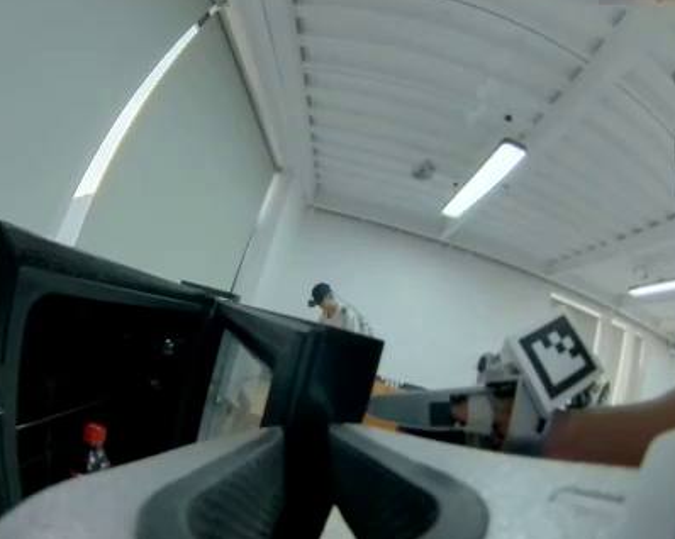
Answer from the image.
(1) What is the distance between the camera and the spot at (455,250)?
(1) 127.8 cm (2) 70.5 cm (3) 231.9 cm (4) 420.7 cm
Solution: 4
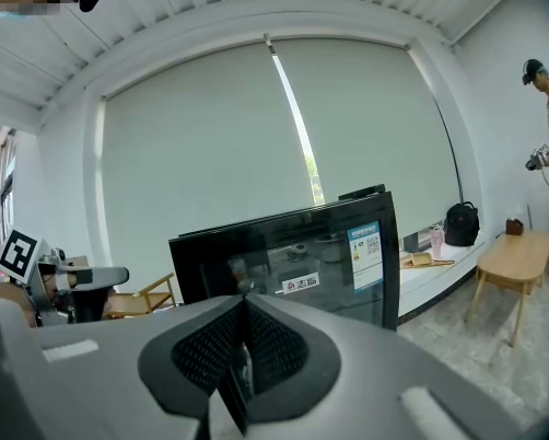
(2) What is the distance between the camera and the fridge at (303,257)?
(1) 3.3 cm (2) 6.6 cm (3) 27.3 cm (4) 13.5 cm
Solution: 3
